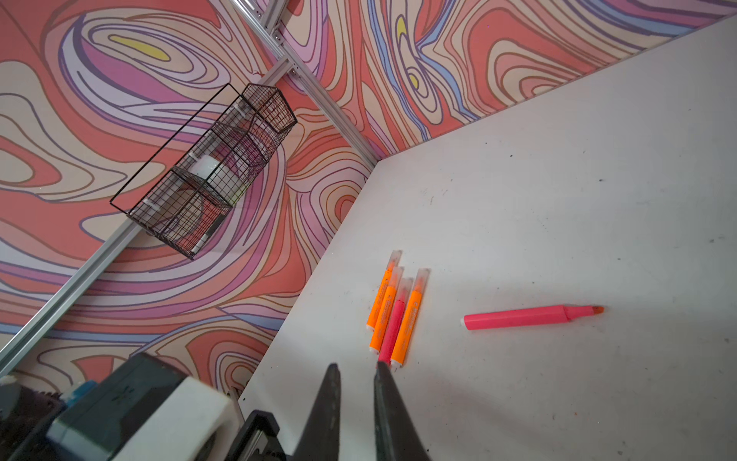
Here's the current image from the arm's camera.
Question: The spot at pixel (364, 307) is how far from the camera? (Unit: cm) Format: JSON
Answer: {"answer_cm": 45.0}

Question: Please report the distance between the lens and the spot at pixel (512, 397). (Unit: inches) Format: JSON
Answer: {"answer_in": 9.1}

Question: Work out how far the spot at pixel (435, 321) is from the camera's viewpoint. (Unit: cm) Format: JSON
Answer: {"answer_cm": 33.3}

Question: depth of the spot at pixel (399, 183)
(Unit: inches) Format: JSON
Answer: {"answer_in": 25.3}

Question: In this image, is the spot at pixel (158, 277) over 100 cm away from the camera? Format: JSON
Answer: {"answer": false}

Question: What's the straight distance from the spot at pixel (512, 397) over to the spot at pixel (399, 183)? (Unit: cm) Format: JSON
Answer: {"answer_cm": 48.2}

